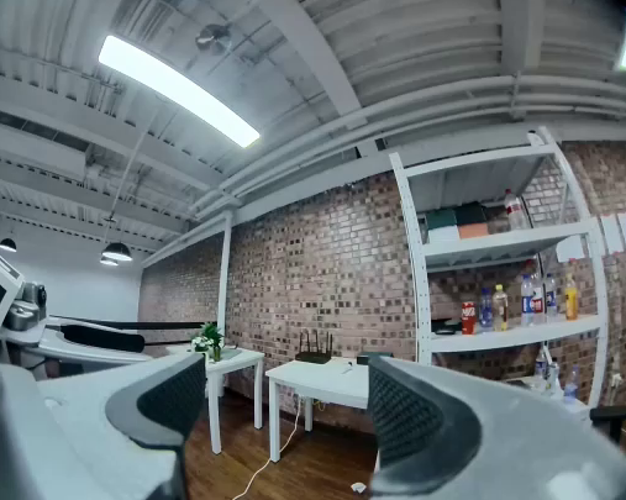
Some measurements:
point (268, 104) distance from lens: 151.9 centimetres
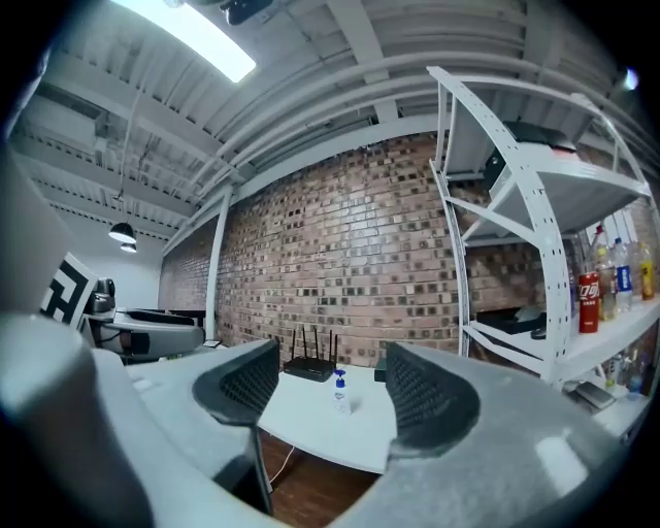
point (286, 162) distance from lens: 145.5 centimetres
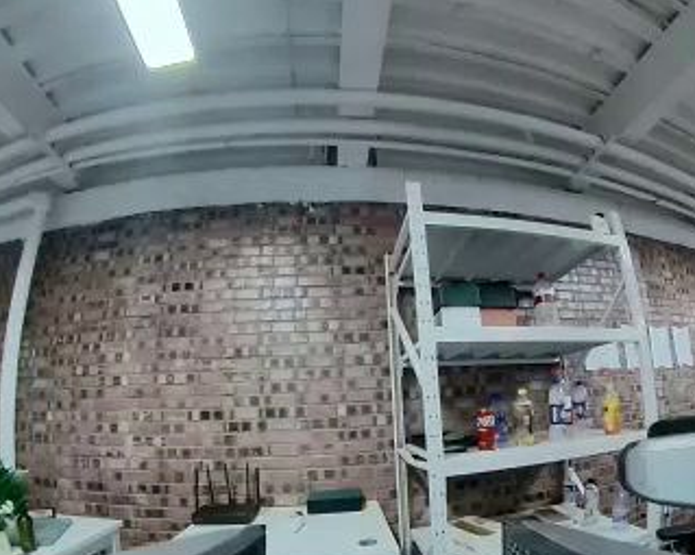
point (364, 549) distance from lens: 77.0 centimetres
